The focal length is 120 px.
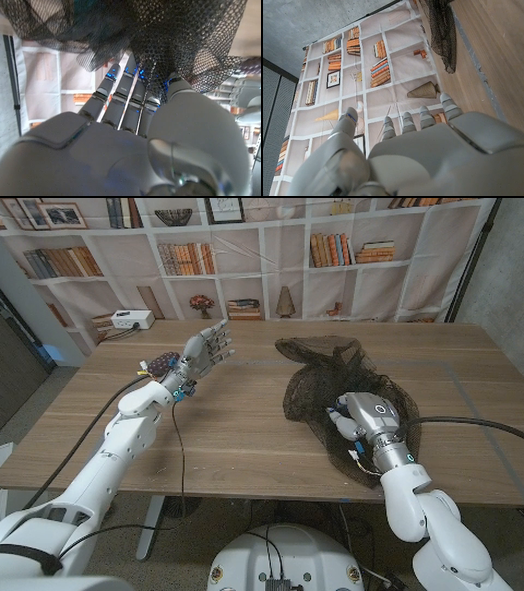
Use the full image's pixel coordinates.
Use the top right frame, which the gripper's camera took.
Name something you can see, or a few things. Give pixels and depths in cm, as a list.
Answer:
- netting [441, 27]: 35.1 cm

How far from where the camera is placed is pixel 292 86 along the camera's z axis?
53.49 inches

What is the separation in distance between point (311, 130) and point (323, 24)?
2.793 ft

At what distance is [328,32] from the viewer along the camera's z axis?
1052mm

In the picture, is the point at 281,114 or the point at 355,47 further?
the point at 281,114

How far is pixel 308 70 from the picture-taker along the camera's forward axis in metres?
0.80

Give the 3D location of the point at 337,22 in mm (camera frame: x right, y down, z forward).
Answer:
(-480, -585, 994)

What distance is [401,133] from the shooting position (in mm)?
486

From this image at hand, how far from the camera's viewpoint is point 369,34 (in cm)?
78.2

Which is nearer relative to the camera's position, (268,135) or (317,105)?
(317,105)

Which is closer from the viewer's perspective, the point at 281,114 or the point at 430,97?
the point at 430,97

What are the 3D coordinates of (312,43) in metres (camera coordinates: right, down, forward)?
(-0.664, -0.411, 0.937)

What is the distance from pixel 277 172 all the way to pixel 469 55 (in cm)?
87.6

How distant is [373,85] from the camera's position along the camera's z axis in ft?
2.01

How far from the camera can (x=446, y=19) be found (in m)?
0.34

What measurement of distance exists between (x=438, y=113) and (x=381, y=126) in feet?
0.77

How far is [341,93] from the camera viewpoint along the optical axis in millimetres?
639

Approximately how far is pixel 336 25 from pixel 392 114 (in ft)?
3.08
